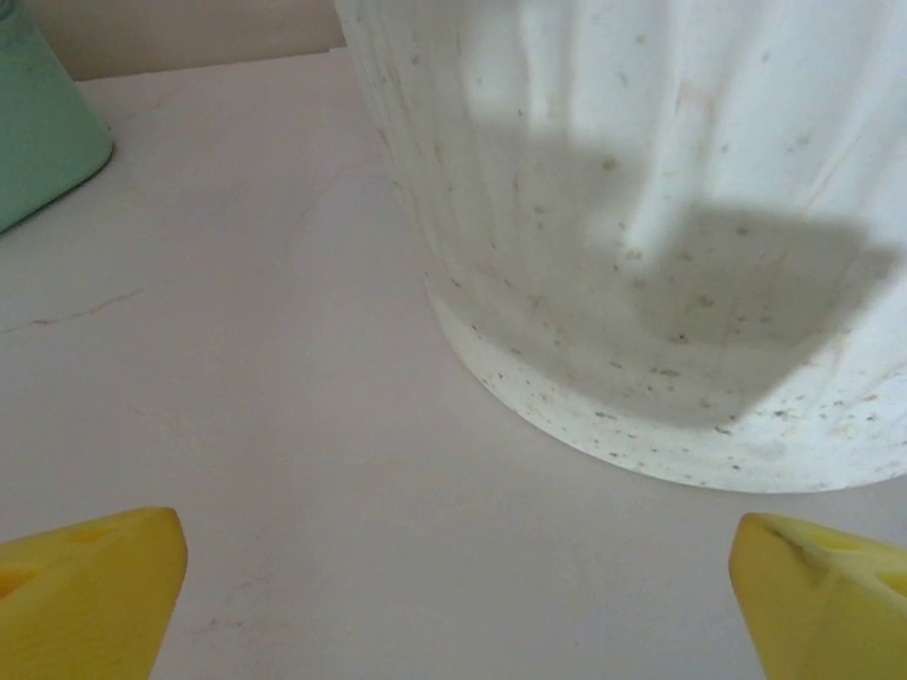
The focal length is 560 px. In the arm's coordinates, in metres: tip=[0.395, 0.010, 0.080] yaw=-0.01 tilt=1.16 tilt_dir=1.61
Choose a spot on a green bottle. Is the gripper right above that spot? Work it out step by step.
Green bottle: pixel (54, 140)
Going straight down, the gripper lands at: (482, 628)
Error right in the image ≈ -0.211 m
Error up in the image ≈ 0.222 m
Image right, in the arm's axes = (cos(yaw), sin(yaw)) = (cos(-0.01), sin(-0.01)) = (1.000, -0.010)
Image up, in the arm's axes = (-sin(yaw), cos(yaw)) = (0.010, 1.000)
Move = error right × image right + error up × image up = -0.211 × (1.000, -0.010) + 0.222 × (0.010, 1.000) = (-0.209, 0.224) m
Goal = tip + move = (0.395, 0.010) + (-0.209, 0.224) = (0.186, 0.234) m
Distance to move = √((-0.209)² + 0.224²) = 0.306 m
Lined up (within 0.02 m)? 0.306 ≥ 0.02, so no
